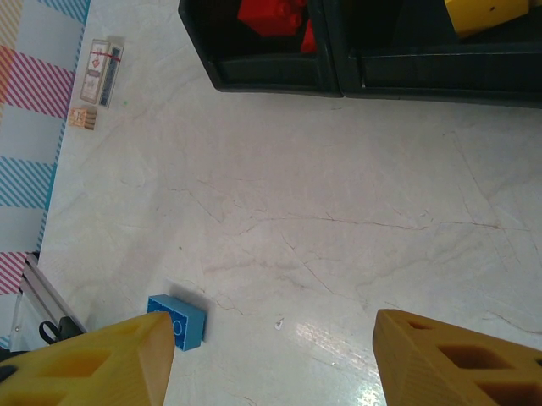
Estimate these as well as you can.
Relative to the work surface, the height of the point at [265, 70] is 39 mm.
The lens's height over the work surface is 213 mm.
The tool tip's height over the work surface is 137 mm.
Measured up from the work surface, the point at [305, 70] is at 41 mm.
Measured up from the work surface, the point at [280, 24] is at 19 mm.
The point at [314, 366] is 0 mm above the work surface.
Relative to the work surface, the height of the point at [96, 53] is 20 mm.
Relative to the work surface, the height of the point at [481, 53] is 47 mm.
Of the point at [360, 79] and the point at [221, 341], the point at [221, 341] is lower.
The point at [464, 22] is 25 mm above the work surface.
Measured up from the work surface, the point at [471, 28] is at 18 mm.
